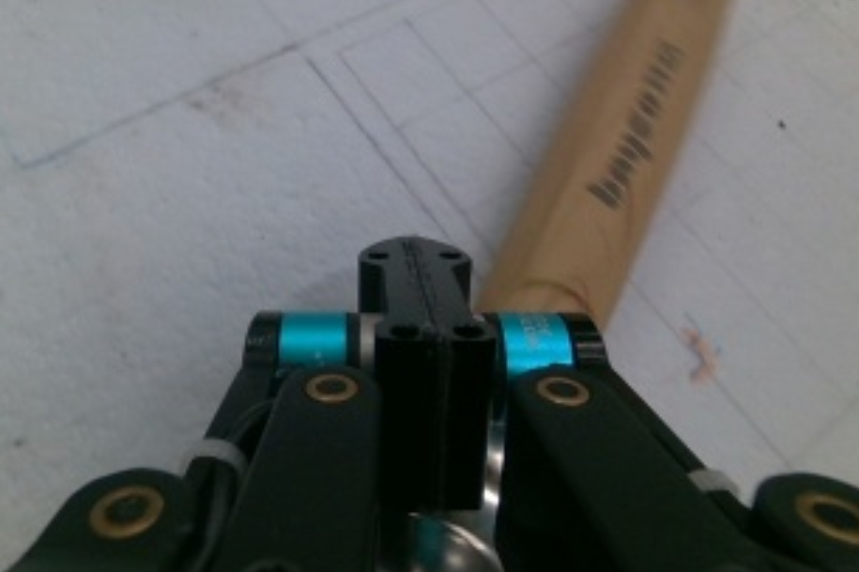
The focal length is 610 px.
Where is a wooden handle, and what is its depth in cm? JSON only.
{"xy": [567, 255], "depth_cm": 9.6}
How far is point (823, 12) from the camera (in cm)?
15.6
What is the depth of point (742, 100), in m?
0.141
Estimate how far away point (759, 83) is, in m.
0.144
